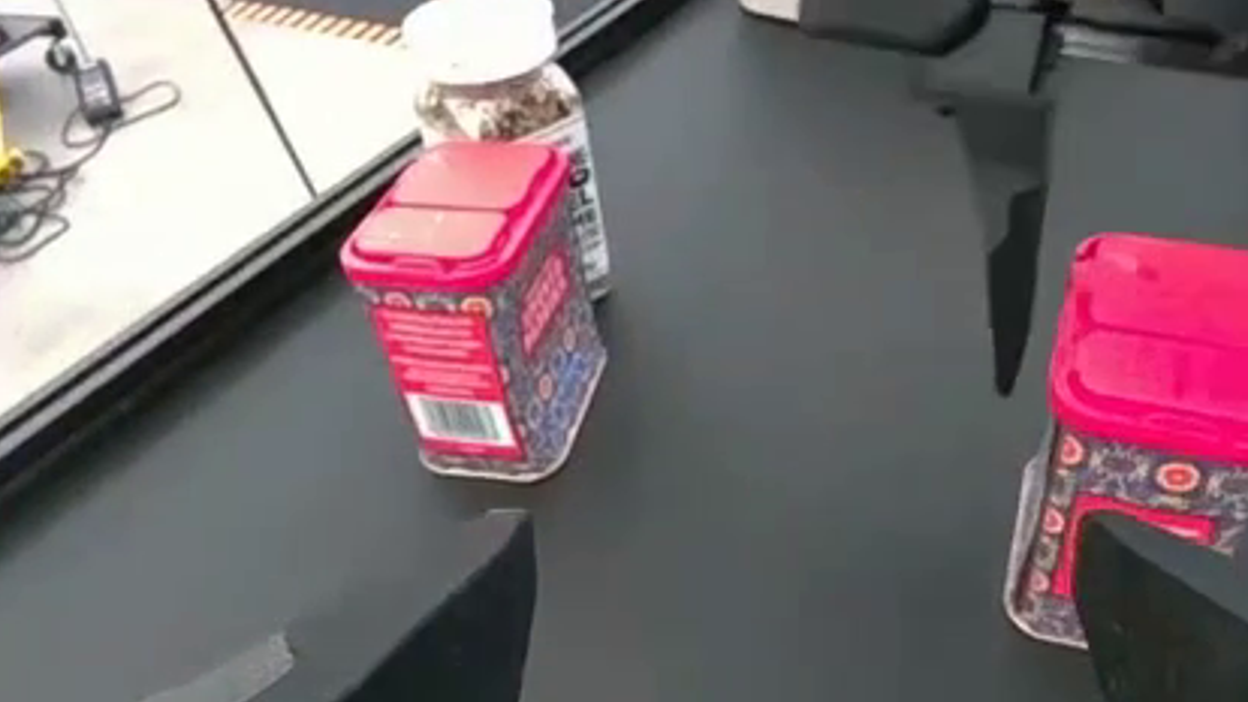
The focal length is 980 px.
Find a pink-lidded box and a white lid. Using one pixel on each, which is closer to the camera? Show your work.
Pink-lidded box: pixel (456, 254), depth ≈ 24.8 cm
White lid: pixel (477, 31), depth ≈ 30.0 cm
Depths: 24.8 < 30.0
Answer: pink-lidded box
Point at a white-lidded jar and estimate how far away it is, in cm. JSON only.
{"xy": [498, 91], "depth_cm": 29.5}
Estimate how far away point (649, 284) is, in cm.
36.7
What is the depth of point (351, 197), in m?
0.404
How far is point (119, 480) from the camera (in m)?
0.312
